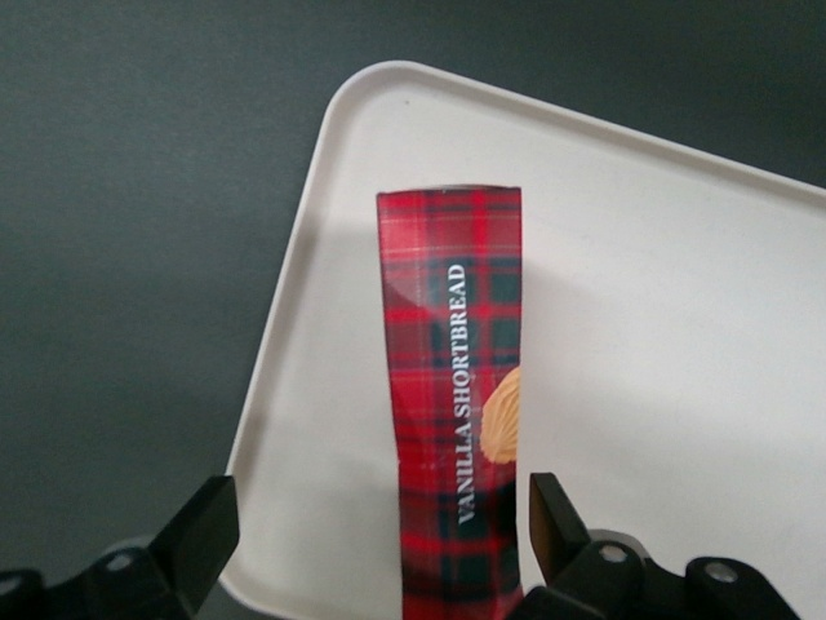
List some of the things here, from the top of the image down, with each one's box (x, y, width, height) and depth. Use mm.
1. white tray: [222, 62, 604, 558]; 238 mm
2. red plaid shortbread box: [377, 186, 144, 434]; 129 mm

